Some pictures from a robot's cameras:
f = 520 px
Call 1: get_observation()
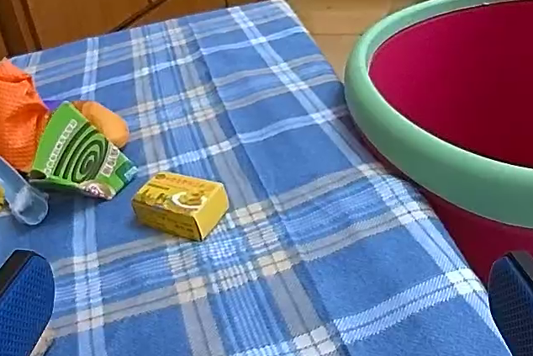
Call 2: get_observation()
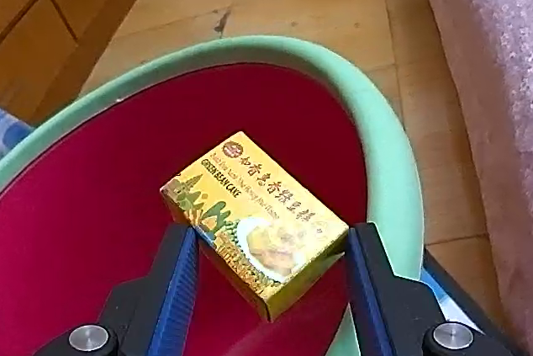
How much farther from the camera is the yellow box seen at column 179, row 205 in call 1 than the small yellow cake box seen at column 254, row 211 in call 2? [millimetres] 123 millimetres
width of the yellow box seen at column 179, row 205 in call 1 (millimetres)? roughly 31 millimetres
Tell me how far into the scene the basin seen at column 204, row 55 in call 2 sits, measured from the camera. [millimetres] roughly 274 millimetres
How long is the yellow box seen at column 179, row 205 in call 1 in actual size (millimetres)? roughly 46 millimetres
